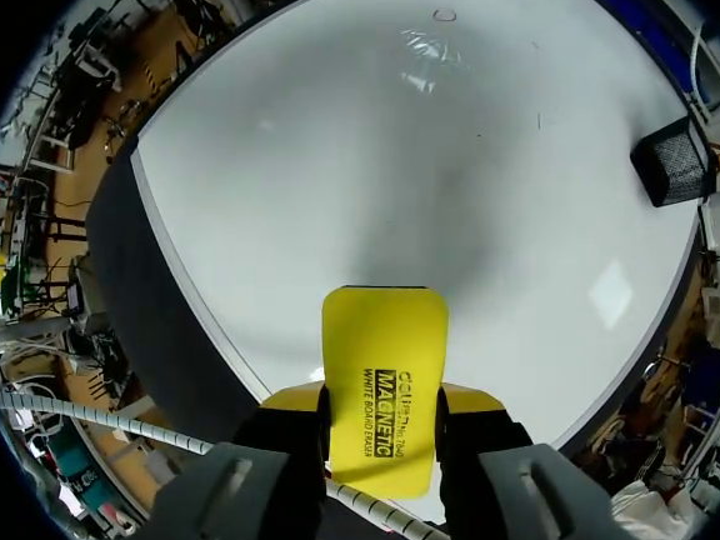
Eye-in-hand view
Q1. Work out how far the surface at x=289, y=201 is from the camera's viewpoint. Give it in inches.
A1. 7.6

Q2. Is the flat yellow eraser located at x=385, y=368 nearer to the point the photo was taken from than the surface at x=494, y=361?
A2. Yes.

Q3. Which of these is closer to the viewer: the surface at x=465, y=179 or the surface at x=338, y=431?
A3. surface at x=338, y=431

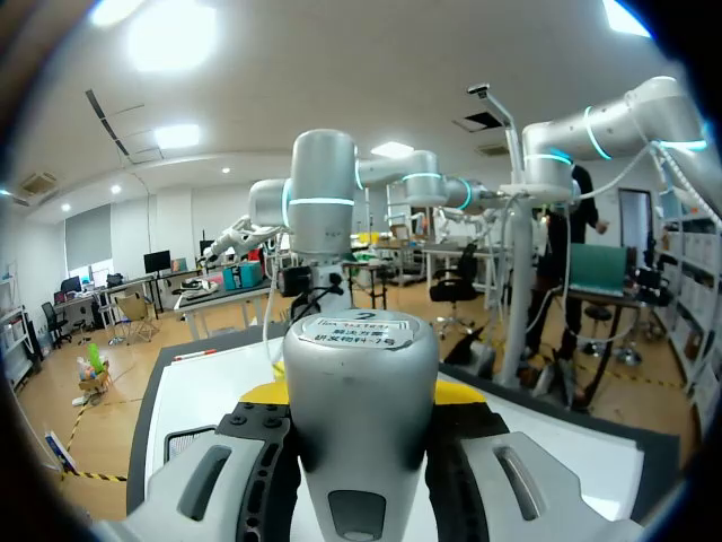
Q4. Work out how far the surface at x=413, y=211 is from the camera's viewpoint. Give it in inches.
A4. 232.5

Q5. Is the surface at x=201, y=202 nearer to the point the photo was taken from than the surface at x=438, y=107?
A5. No.

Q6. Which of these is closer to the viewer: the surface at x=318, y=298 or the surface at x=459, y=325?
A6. surface at x=318, y=298

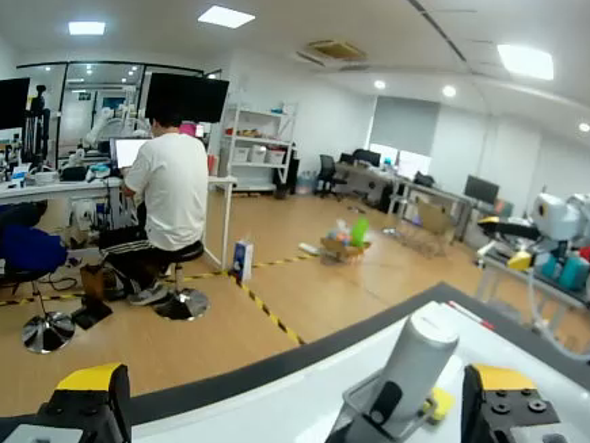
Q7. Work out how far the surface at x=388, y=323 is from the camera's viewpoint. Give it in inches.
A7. 21.2

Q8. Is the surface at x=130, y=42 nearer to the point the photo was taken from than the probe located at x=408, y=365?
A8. No.

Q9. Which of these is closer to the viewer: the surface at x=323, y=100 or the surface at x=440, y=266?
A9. surface at x=440, y=266

